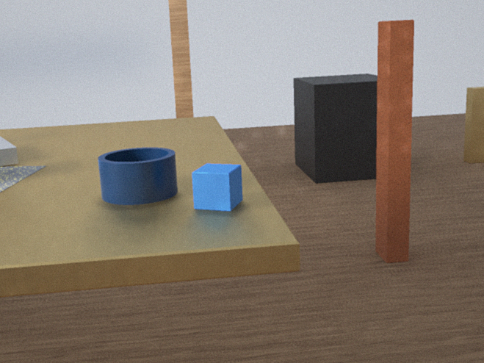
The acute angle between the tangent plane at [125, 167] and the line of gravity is 1°.
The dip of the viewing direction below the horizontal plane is 15°.
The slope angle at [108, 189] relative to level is 90°.
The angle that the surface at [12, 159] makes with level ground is 90°.
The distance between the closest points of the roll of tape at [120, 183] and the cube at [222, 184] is 4.5cm.
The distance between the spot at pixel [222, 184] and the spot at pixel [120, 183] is 12.3cm.
